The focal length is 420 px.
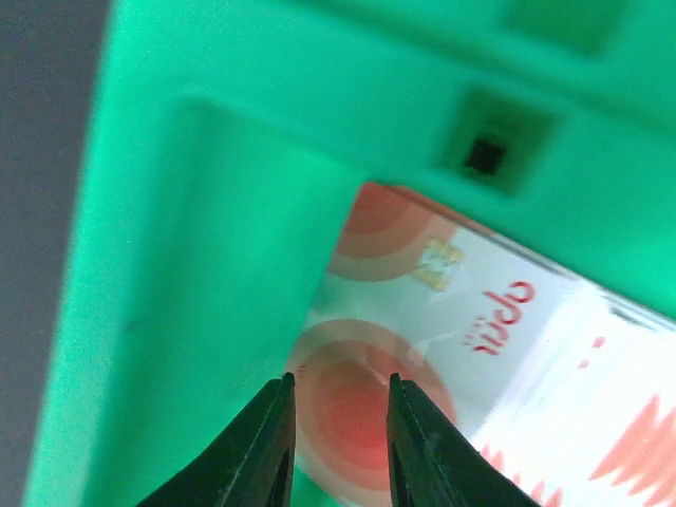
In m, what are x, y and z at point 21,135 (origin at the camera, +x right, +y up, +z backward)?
(-0.118, 0.044, -0.146)

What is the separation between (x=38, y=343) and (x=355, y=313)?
15.2 centimetres

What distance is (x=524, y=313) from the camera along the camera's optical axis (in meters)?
0.09

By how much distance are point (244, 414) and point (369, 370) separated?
0.04 m

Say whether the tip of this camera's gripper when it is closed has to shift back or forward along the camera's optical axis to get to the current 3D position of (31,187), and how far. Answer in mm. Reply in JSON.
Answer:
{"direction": "forward", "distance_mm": 55}

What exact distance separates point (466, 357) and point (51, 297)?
0.529 ft

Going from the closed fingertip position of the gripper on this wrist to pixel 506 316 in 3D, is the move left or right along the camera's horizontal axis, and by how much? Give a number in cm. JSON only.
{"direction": "right", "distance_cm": 3.5}

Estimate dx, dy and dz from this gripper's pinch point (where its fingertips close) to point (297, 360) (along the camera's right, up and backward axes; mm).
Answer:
(-13, 5, -13)

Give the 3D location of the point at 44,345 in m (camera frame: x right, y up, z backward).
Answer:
(-0.127, -0.038, -0.169)

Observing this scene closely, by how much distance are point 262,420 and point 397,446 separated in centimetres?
2.8

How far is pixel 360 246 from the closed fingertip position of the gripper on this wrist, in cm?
3.6

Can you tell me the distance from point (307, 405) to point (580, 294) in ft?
0.24

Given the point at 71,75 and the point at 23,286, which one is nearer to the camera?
the point at 71,75

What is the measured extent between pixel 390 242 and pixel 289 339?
0.04 metres

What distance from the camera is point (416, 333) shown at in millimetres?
95

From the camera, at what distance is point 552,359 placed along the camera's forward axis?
0.09 m

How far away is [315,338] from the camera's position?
106 mm

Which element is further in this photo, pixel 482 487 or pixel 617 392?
pixel 617 392

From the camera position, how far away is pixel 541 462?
0.09 m

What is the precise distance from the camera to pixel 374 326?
9.9 centimetres

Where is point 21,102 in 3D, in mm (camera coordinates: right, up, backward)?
(-116, 55, -143)

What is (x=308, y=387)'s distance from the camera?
10.9 cm

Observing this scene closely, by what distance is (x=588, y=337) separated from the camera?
0.09 metres

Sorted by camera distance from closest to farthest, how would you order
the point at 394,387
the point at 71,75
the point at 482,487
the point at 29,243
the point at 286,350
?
1. the point at 482,487
2. the point at 394,387
3. the point at 286,350
4. the point at 71,75
5. the point at 29,243

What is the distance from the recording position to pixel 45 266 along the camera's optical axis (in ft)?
0.52

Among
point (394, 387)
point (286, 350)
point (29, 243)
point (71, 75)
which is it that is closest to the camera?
point (394, 387)

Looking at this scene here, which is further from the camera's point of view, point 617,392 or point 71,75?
point 71,75
